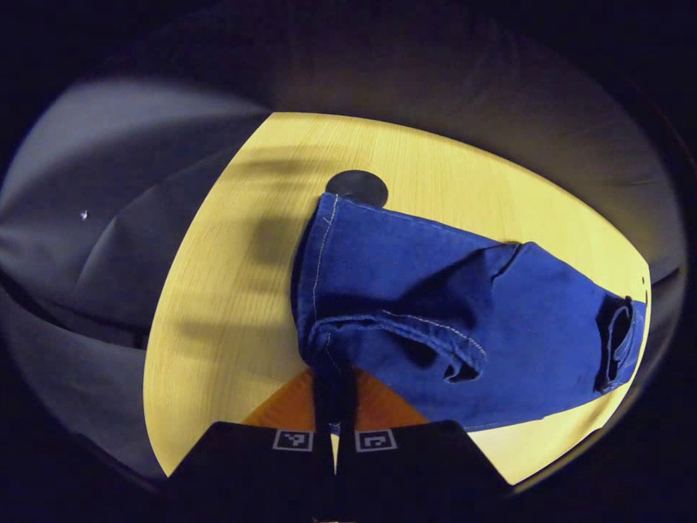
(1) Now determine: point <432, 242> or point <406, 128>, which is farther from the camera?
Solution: point <406, 128>
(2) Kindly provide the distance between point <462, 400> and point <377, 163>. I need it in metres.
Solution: 0.239
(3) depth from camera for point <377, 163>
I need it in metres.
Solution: 0.202
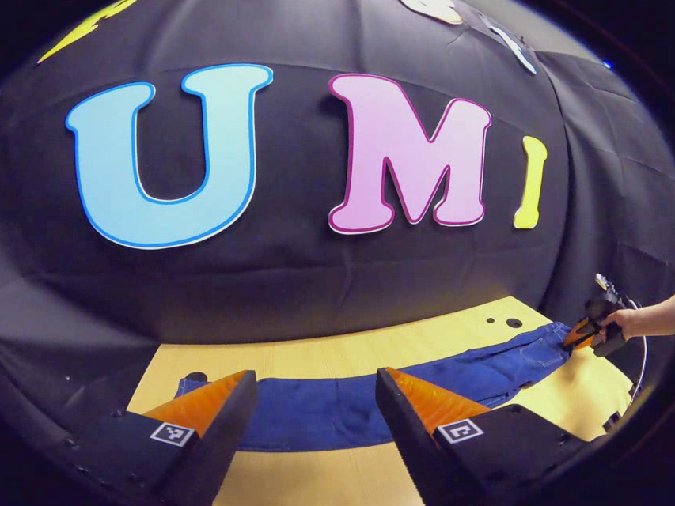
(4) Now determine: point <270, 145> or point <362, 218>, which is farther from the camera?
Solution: point <362, 218>
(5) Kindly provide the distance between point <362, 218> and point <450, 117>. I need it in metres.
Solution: 0.280
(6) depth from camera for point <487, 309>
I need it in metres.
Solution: 0.636
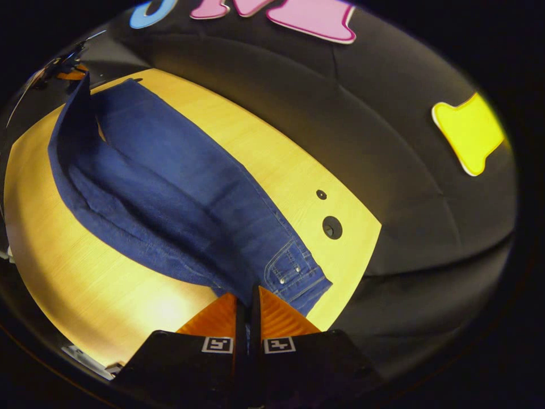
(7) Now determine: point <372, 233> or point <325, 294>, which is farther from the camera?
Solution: point <372, 233>
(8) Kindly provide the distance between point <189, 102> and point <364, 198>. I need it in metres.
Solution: 0.541
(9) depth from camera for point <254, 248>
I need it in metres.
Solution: 0.262
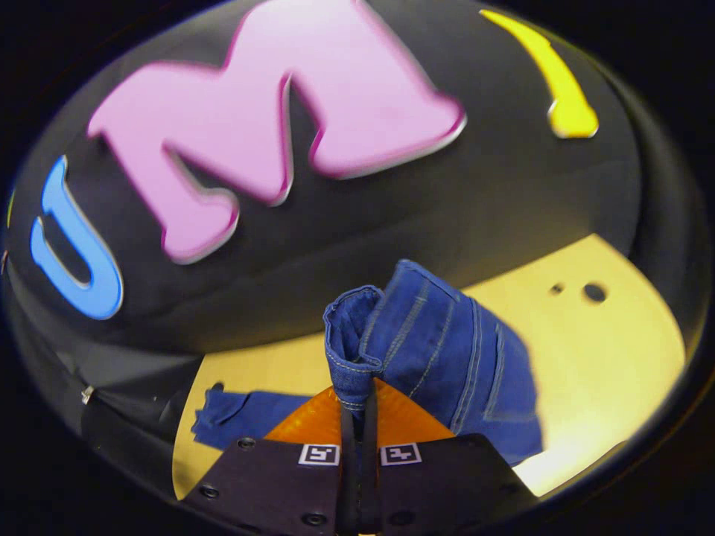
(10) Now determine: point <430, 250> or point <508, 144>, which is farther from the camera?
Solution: point <430, 250>
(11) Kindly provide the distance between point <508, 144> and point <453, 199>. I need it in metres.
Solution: 0.115
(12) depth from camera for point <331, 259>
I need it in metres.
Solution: 0.323
